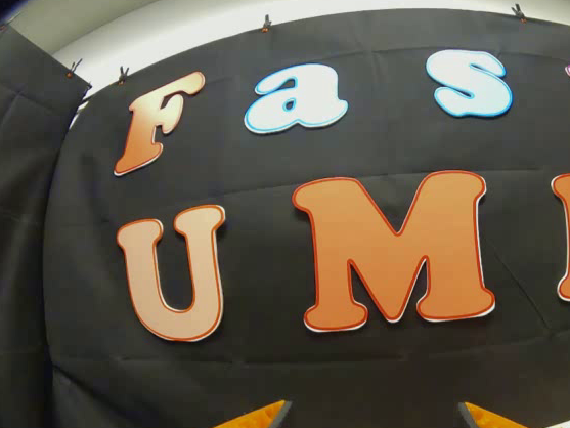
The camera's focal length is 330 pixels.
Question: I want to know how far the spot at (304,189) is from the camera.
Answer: I'd estimate 66.3 cm.

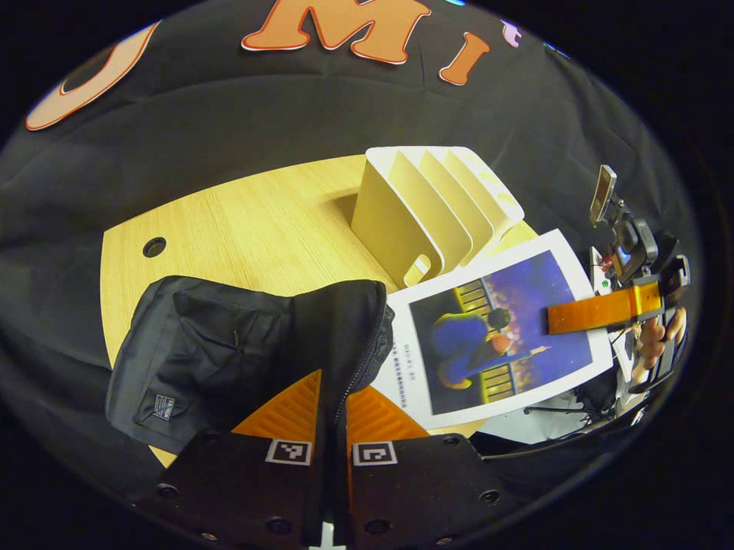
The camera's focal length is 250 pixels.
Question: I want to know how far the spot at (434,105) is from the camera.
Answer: I'd estimate 52.5 cm.

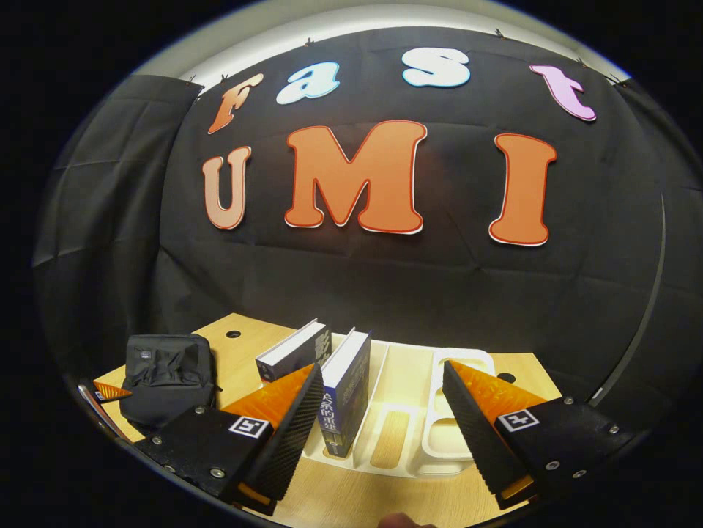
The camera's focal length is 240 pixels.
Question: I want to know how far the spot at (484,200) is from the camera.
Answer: I'd estimate 43.5 cm.

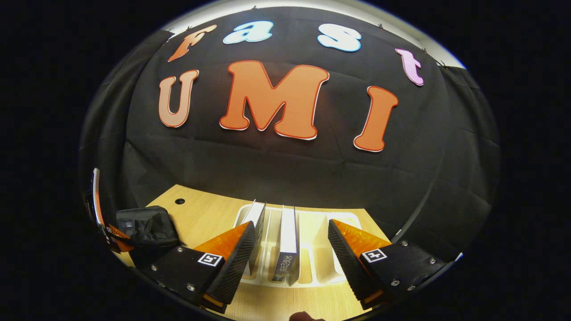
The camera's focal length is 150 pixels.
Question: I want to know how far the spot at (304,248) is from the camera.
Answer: I'd estimate 41.4 cm.

